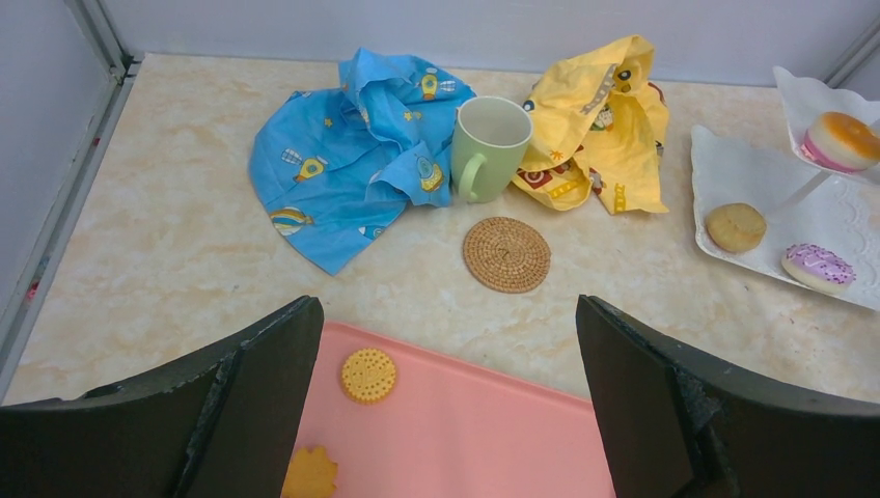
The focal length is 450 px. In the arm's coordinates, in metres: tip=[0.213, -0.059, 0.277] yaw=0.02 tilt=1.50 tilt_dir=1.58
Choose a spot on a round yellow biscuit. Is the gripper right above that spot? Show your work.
Round yellow biscuit: pixel (367, 368)
Going straight down, the gripper lands at: (401, 464)
Error right in the picture ~ -0.035 m
Error up in the picture ~ 0.075 m
Picture right, in the arm's axes = (cos(yaw), sin(yaw)) = (cos(0.02), sin(0.02)) = (1.000, 0.020)
Picture up, in the arm's axes = (-sin(yaw), cos(yaw)) = (-0.020, 1.000)
Move = error right * picture right + error up * picture up = -0.035 * (1.000, 0.020) + 0.075 * (-0.020, 1.000) = (-0.037, 0.074) m
Goal = tip + move = (0.213, -0.059) + (-0.037, 0.074) = (0.176, 0.015) m
Length of the move = sqrt((-0.037)**2 + 0.074**2) = 0.083 m
Lined up (within 0.02 m)? 0.083 >= 0.02, so no
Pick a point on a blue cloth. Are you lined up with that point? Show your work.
Blue cloth: pixel (350, 158)
Going straight down, the gripper lands at: (401, 464)
Error right in the picture ~ -0.081 m
Error up in the picture ~ 0.325 m
Picture right, in the arm's axes = (cos(yaw), sin(yaw)) = (cos(0.02), sin(0.02)) = (1.000, 0.020)
Picture up, in the arm's axes = (-sin(yaw), cos(yaw)) = (-0.020, 1.000)
Move = error right * picture right + error up * picture up = -0.081 * (1.000, 0.020) + 0.325 * (-0.020, 1.000) = (-0.088, 0.323) m
Goal = tip + move = (0.213, -0.059) + (-0.088, 0.323) = (0.125, 0.264) m
Length of the move = sqrt((-0.088)**2 + 0.323**2) = 0.335 m
Lined up (within 0.02 m)? 0.335 >= 0.02, so no
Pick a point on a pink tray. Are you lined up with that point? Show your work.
Pink tray: pixel (471, 433)
Going straight down, the gripper lands at: (401, 464)
Error right in the picture ~ 0.059 m
Error up in the picture ~ 0.027 m
Picture right, in the arm's axes = (cos(yaw), sin(yaw)) = (cos(0.02), sin(0.02)) = (1.000, 0.020)
Picture up, in the arm's axes = (-sin(yaw), cos(yaw)) = (-0.020, 1.000)
Move = error right * picture right + error up * picture up = 0.059 * (1.000, 0.020) + 0.027 * (-0.020, 1.000) = (0.058, 0.028) m
Goal = tip + move = (0.213, -0.059) + (0.058, 0.028) = (0.271, -0.031) m
Length of the move = sqrt(0.058**2 + 0.028**2) = 0.064 m
Lined up (within 0.02 m)? 0.064 >= 0.02, so no
